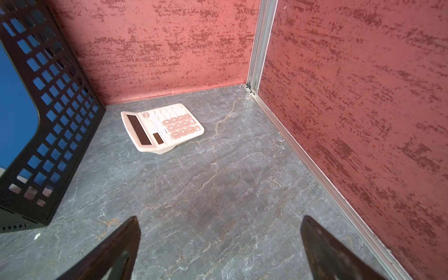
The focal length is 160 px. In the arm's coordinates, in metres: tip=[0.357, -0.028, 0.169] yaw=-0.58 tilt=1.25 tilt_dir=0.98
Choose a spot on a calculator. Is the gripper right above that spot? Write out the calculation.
Calculator: pixel (161, 127)
Spot straight below the gripper: (219, 270)
Error right in the picture ≈ -0.129 m
Error up in the picture ≈ 0.222 m
Picture right, in the arm's axes = (cos(yaw), sin(yaw)) = (cos(-0.58), sin(-0.58)) = (0.836, -0.548)
Picture up, in the arm's axes = (-sin(yaw), cos(yaw)) = (0.548, 0.836)
Move = error right * picture right + error up * picture up = -0.129 * (0.836, -0.548) + 0.222 * (0.548, 0.836) = (0.014, 0.256) m
Goal = tip + move = (0.357, -0.028) + (0.014, 0.256) = (0.371, 0.228) m
Distance to move = sqrt(0.014^2 + 0.256^2) = 0.256 m
Lined up (within 0.02 m)? 0.256 >= 0.02, so no
